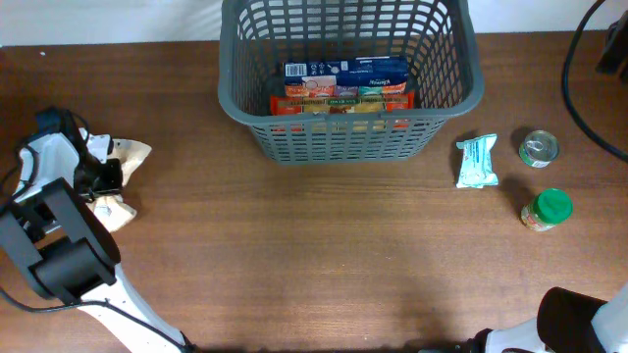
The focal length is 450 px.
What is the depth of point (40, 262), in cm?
52.3
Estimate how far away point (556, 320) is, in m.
0.47
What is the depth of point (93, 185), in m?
0.83
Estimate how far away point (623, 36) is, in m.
0.47
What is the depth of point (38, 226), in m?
0.55
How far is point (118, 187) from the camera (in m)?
0.86
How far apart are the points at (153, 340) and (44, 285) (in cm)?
17.2
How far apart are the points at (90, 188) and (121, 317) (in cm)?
33.6
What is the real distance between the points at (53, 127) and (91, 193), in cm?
19.1
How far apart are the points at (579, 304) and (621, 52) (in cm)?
27.0
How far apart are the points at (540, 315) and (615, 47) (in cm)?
30.4
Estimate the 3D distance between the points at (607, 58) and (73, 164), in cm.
70.9
